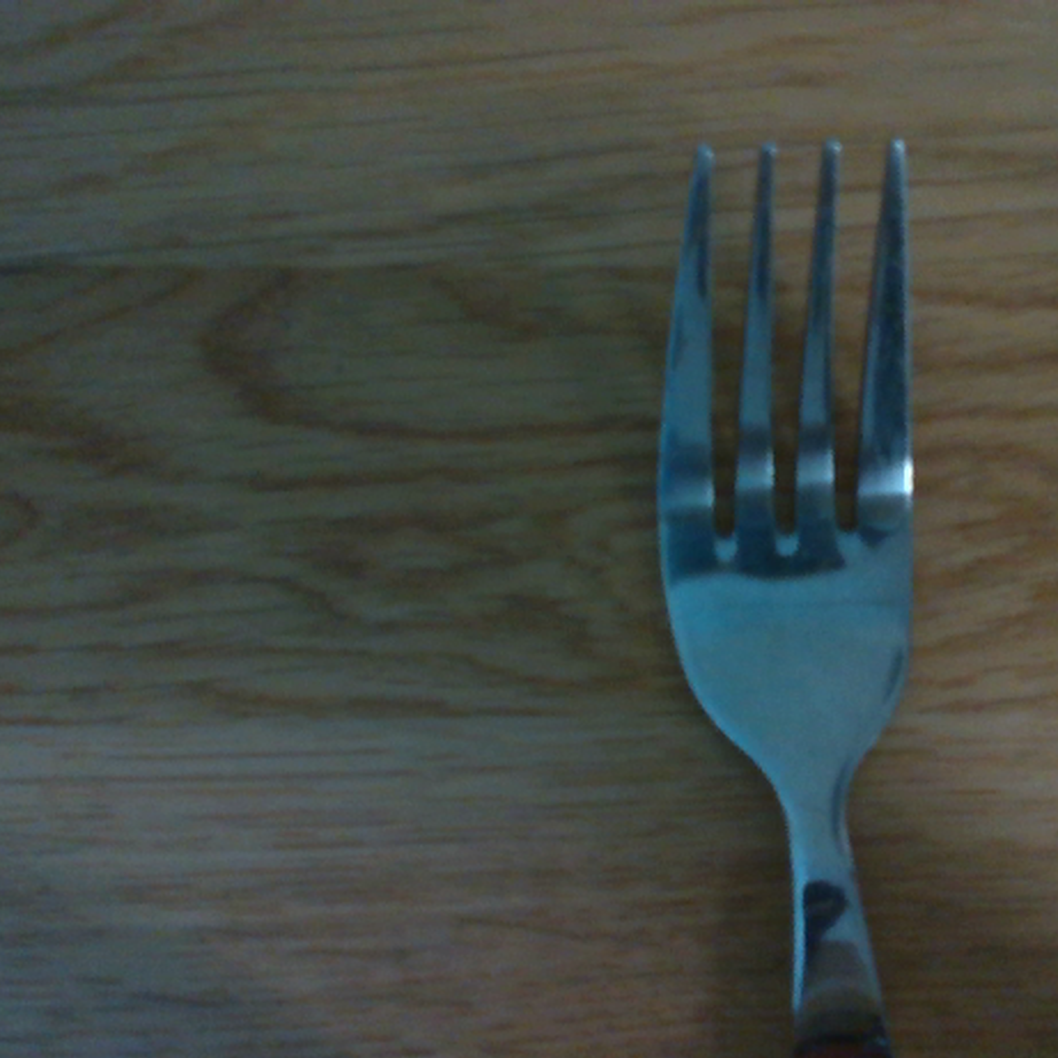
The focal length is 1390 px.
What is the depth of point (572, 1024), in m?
0.148
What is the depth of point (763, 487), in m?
0.151
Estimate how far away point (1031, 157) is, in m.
0.160
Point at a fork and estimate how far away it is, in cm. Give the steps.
Position in the image: (790, 620)
Endpoints: (671, 620), (909, 620)
Span in pixels = 909 - 671 = 238 px
Physical span ~ 2.5 cm
Distance from the camera = focal length * physical span / span in pixels = 1390 * 2.5 / 238 = 14.6 cm
